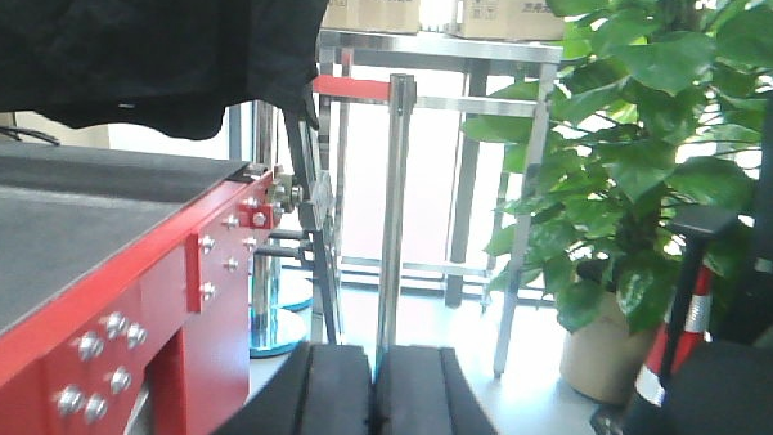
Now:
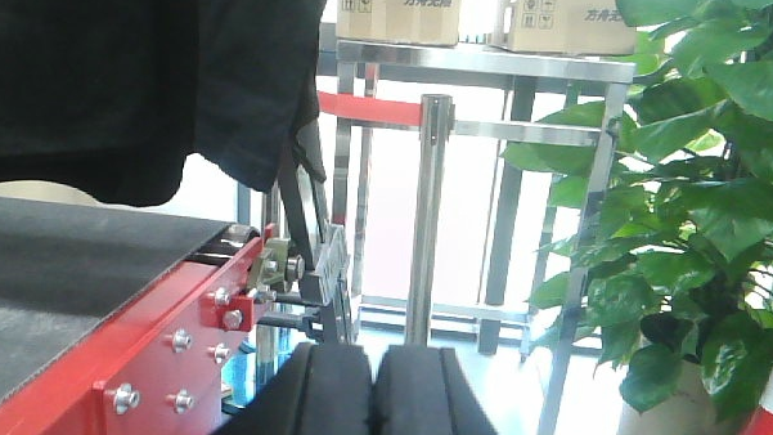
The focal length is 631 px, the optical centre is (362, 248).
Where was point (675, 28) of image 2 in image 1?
[594, 18]
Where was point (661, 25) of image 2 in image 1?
[584, 15]
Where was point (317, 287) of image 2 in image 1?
[311, 213]
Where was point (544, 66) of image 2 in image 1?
[490, 50]
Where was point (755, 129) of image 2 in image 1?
[650, 97]
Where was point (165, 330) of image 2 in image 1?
[224, 212]
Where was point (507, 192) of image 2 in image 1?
[467, 164]
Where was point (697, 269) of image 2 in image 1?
[610, 211]
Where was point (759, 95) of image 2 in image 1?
[649, 70]
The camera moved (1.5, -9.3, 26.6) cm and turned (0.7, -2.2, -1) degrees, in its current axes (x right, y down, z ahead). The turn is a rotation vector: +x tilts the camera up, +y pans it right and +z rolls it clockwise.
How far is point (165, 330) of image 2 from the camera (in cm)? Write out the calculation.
In image 1: (224, 212)
Lens distortion: small
With the camera's turn undone = (224, 212) rotated by (-0.7, 2.2, 1) degrees = (250, 218)
Parallax in y = 218 − 330 = -112 px
Pixels from centre = 218 − 248 = -30 px
Depth = (focal length × move down − pixels from centre × move ahead) / parallax = (631 × (-9.3) − (-30) × 26.6) / (-112) = (-5868.3 − (-798)) / (-112) = -5070.3 / (-112) = 45.3 cm
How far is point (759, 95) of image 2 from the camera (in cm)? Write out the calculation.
In image 1: (649, 70)
Lens distortion: small
With the camera's turn undone = (649, 70) rotated by (-0.7, 2.2, 1) degrees = (681, 80)
Parallax in x = 681 − 759 = -78 px
Pixels from centre = 681 − 362 = 319 px
Depth = (focal length × move right − pixels from centre × move ahead) / parallax = (631 × 1.5 − 319 × 26.6) / (-78) = (946.5 − 8485.4) / (-78) = -7538.9 / (-78) = 96.7 cm
